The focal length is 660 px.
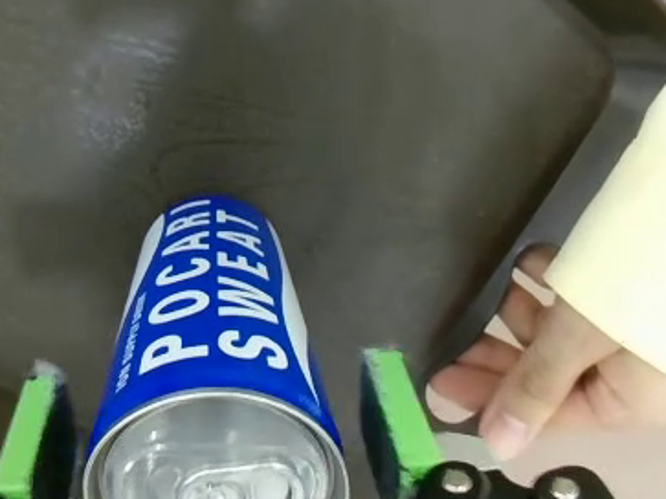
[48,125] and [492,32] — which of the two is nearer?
[48,125]

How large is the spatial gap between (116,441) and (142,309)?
0.045 m

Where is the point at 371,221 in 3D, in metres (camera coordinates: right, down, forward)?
(0.015, -0.011, 0.258)

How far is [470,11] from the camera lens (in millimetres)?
236

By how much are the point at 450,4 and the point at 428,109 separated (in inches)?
1.60

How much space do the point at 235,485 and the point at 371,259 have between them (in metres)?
0.158

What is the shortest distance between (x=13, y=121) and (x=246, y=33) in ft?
0.296

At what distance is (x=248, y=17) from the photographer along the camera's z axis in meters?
0.221

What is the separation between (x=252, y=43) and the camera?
224mm

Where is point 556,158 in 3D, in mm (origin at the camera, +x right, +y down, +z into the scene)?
(94, -37, 265)

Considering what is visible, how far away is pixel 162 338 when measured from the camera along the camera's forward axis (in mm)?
131

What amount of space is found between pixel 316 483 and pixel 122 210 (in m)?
0.153

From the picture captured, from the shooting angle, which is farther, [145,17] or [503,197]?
[503,197]

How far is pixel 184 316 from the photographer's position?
138 millimetres

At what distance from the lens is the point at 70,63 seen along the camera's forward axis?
213 millimetres

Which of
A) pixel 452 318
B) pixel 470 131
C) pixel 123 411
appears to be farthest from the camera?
pixel 452 318

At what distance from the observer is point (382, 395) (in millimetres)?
125

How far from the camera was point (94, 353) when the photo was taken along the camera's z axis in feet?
0.837

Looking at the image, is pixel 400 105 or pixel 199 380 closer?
pixel 199 380

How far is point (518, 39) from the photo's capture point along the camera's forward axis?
244mm

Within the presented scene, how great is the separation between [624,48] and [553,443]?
350mm

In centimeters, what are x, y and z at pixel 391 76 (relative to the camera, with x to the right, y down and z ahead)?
(2.2, -6.4, 23.9)

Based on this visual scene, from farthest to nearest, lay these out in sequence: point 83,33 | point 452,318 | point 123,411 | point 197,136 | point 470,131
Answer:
point 452,318
point 470,131
point 197,136
point 83,33
point 123,411
